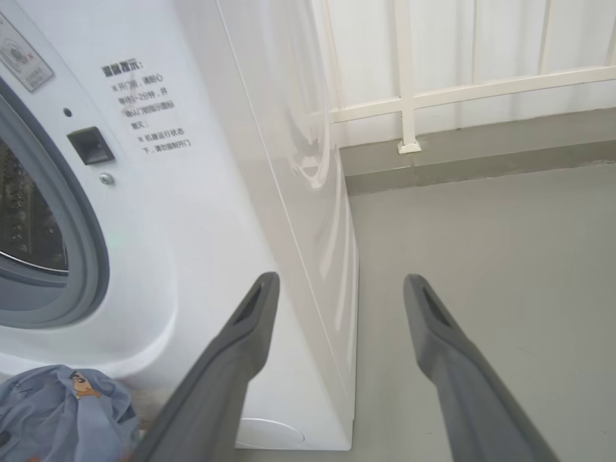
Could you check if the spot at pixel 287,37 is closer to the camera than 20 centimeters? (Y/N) N
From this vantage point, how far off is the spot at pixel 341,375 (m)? 0.389 meters
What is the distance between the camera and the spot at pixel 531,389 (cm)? 41.6 centimeters
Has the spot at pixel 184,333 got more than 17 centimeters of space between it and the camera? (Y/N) Y
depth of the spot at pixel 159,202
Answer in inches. 7.8 inches
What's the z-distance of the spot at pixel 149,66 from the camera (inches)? 6.0 inches
